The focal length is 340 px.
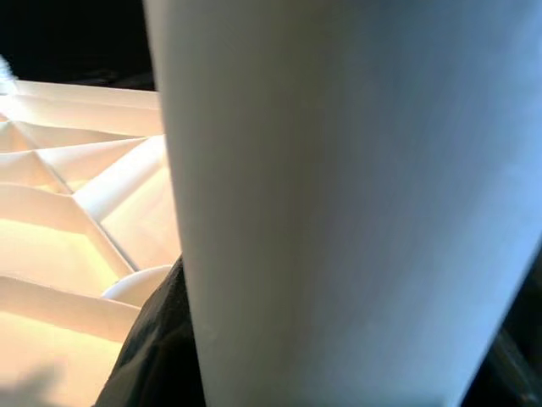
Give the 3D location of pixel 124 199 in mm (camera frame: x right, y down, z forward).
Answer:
(-104, 0, 240)

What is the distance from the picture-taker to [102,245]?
195 mm

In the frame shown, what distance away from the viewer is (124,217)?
0.731ft

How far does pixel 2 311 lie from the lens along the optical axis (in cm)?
14.8

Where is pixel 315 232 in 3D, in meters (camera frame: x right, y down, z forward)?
(0.006, 0.005, 0.050)

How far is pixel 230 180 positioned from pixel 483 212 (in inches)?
1.49

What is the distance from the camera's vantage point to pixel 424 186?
4.8 centimetres

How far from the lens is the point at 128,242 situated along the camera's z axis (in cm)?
20.1

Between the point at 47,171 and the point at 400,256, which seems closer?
the point at 400,256

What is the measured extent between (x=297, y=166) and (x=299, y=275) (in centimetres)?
1.7

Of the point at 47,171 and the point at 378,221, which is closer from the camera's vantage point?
the point at 378,221

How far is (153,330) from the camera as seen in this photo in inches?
2.39

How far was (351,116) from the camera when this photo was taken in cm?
4.4

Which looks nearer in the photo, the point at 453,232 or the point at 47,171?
the point at 453,232

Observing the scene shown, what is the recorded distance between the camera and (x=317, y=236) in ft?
0.165

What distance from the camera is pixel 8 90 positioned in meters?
0.404

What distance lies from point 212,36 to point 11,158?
0.292 meters

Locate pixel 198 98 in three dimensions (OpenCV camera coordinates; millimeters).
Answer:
(-11, -14, 49)

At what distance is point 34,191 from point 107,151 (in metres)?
0.066

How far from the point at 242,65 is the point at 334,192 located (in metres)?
0.021
